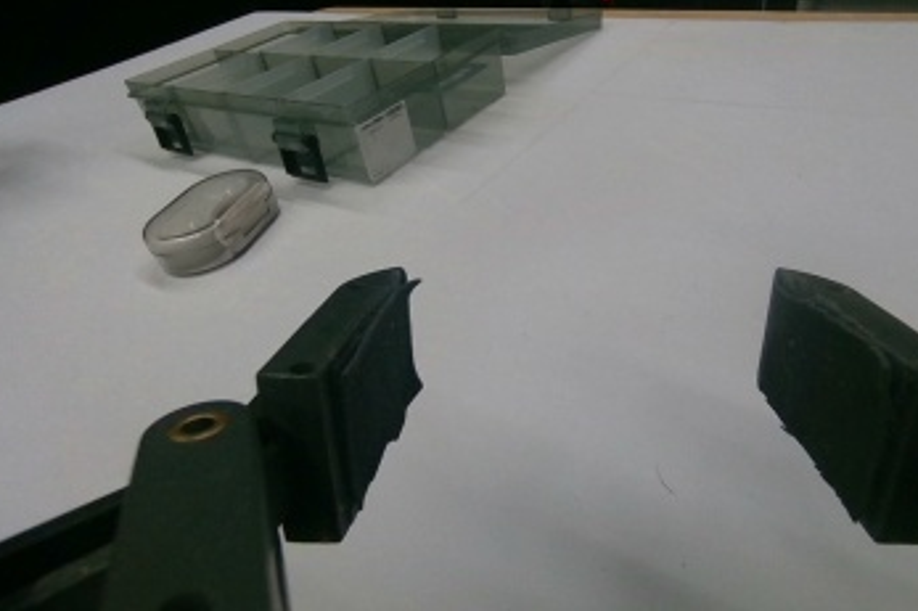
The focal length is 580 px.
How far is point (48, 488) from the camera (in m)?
0.165
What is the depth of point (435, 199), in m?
0.268
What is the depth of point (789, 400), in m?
0.092
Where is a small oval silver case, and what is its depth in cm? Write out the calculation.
Position in the image: (205, 228)
Edge pixels: (158, 258), (269, 184)
Size in pixels = √((269 - 158)² + (258 - 184)²) = 133 px
Physical size ≈ 5.7 cm
Depth = focal length × physical size / size in pixels = 580 × 5.7 / 133 = 24.9 cm
